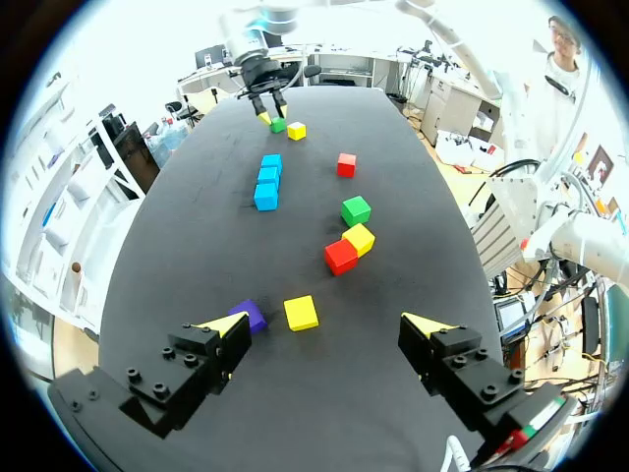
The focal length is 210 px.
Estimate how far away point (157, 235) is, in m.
0.29
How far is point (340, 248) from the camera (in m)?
0.25
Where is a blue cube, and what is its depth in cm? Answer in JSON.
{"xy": [265, 197], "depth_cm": 29.5}
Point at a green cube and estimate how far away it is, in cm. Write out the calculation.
Position in the image: (355, 208)
Endpoints: (342, 216), (369, 206)
Size in pixels = √((369 - 342)² + (216 - 206)²) = 29 px
Actual size ≈ 4.1 cm
Distance from the camera = focal length · actual size / size in pixels = 210 · 4.1 / 29 = 29.7 cm
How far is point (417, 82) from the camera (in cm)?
182.8
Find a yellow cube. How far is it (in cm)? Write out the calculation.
Position in the image: (300, 309)
Endpoints: (287, 316), (315, 310)
Size in pixels = √((315 - 287)² + (316 - 310)²) = 29 px
Actual size ≈ 3.0 cm
Distance from the camera = focal length · actual size / size in pixels = 210 · 3.0 / 29 = 21.7 cm
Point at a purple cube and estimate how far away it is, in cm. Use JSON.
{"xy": [257, 320], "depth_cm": 20.3}
